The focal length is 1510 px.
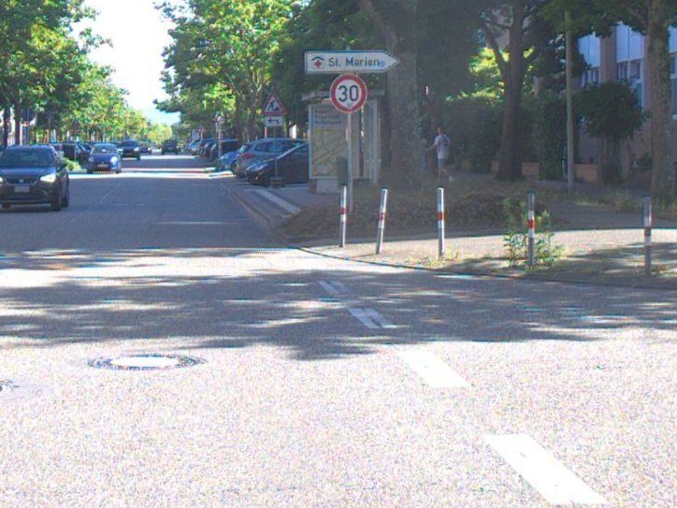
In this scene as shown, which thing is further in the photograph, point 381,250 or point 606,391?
point 381,250

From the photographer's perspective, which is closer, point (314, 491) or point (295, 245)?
point (314, 491)

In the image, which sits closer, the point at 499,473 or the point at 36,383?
the point at 499,473

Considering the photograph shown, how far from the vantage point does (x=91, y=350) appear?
10.9 m

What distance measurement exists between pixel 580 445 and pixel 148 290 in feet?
27.9

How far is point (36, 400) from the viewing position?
29.2ft

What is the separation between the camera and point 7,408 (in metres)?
8.55

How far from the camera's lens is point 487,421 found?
26.9ft

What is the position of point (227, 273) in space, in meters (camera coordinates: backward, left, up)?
(-17.57, 1.28, -0.22)

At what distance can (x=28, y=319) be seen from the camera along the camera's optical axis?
12.9m

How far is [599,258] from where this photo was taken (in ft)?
62.2

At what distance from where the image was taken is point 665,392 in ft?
29.8

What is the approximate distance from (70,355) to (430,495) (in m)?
4.70

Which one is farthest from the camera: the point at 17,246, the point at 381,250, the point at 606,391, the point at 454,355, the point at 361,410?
the point at 17,246

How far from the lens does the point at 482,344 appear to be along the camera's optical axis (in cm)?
1118

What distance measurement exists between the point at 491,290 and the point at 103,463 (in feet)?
29.6

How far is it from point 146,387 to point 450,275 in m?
8.84

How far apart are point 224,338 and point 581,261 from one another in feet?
26.2

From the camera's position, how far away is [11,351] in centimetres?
1080

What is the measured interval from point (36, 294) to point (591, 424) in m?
8.24

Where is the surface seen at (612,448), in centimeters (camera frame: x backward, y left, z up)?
(-760, -133, -90)

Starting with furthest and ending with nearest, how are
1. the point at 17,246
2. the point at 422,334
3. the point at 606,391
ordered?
1. the point at 17,246
2. the point at 422,334
3. the point at 606,391

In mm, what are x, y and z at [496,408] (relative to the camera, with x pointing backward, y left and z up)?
(-8586, -865, -812)
